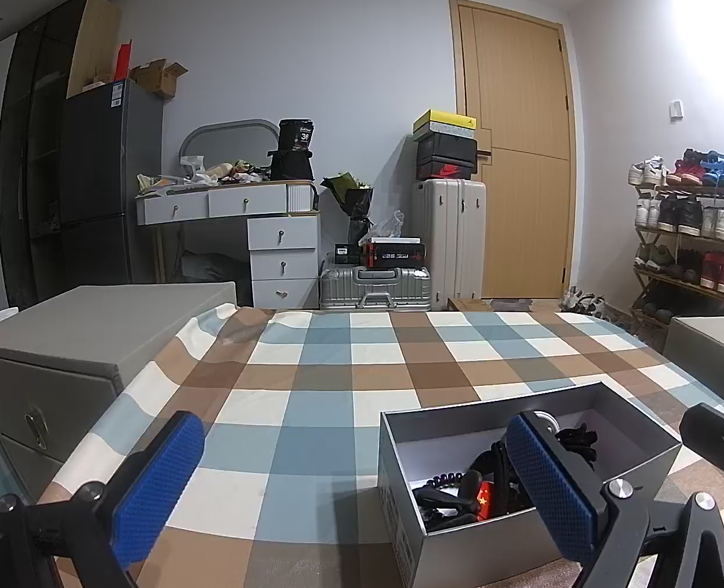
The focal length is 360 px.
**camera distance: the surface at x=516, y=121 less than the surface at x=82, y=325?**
No.

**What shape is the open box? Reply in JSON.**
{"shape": "rectangular"}

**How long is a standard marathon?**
About 42.2 kilometres

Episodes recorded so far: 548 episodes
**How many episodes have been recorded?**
548 episodes

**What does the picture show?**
It shows a room seen from a gripper's camera, with an open box of small items on a checked cloth and furniture, suitcases and shoes behind.

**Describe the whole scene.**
A bed or table covered with a checked cloth fills the foreground, with an open grey box of mostly dark items on it and two blue-padded gripper fingers at the edges. Behind it are a white dressing table with drawers, suitcases with boxes stacked on top, and a wooden door. A dark fridge stands on the left and a rack of shoes on the right.

